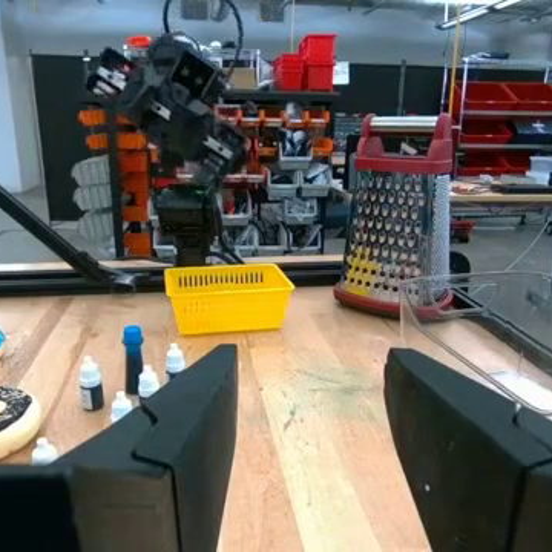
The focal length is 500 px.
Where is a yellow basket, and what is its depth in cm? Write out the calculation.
Location: (230, 298)
Endpoints: (173, 302), (289, 294)
Span in pixels = √((289 − 173)² + (302 − 294)²) = 116 px
Real span ≈ 14.0 cm
Depth = focal length × real span / span in pixels = 500 × 14.0 / 116 = 60.3 cm
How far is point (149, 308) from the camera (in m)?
0.684
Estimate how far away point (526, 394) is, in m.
0.467
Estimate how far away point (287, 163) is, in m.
2.240
